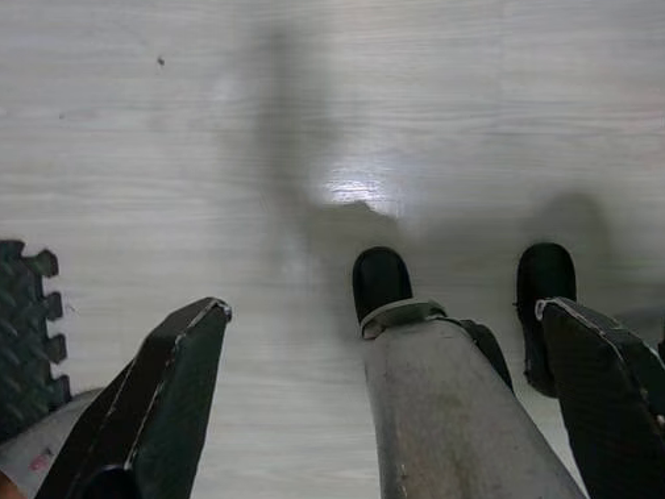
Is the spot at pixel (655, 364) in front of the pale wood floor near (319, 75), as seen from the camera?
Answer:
yes
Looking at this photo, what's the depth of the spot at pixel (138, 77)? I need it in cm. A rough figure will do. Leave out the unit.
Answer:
65
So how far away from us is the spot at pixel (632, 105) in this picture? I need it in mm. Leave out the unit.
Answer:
628
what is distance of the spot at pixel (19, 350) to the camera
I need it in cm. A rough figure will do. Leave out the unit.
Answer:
69
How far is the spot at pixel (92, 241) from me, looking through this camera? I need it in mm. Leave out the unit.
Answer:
683
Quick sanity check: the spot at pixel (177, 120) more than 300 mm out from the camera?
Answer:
yes
